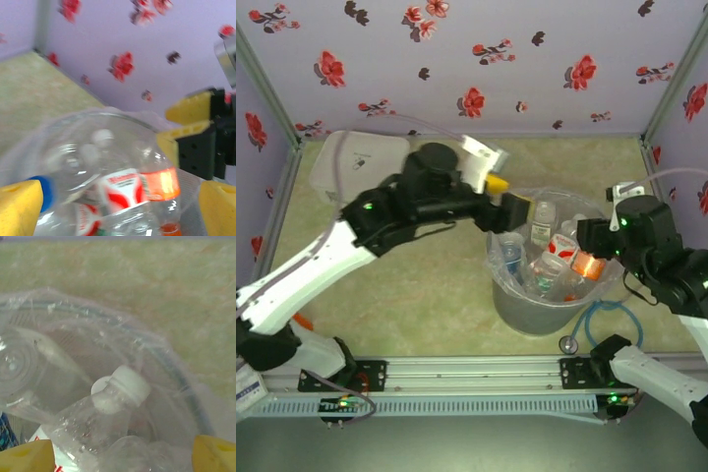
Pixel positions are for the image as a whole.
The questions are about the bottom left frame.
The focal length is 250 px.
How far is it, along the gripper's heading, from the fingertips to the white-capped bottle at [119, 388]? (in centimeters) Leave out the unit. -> 8.6
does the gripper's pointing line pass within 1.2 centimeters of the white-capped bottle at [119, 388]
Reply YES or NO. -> NO
